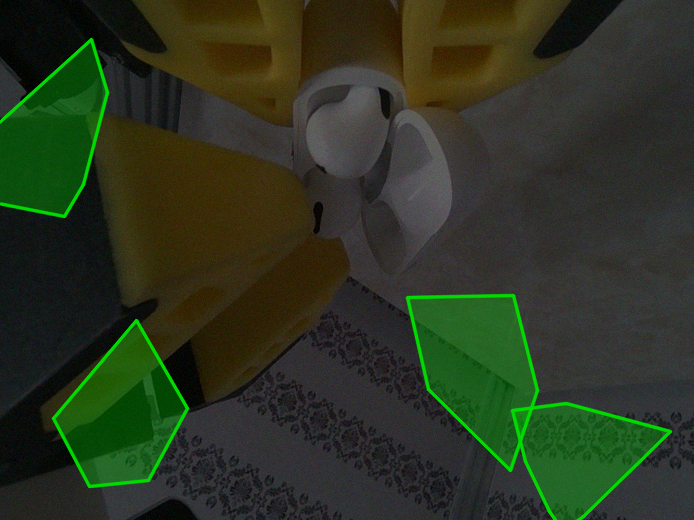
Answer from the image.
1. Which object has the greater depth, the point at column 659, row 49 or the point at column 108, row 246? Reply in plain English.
The point at column 659, row 49 sits farther back.
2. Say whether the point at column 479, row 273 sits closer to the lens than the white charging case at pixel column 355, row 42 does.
no
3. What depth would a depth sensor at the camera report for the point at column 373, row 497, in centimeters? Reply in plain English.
It's 66.5 cm away.
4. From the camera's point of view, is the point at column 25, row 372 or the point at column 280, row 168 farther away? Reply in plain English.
The point at column 280, row 168, I'd say.
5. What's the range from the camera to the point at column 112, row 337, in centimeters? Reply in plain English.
About 6.5 cm from the camera.
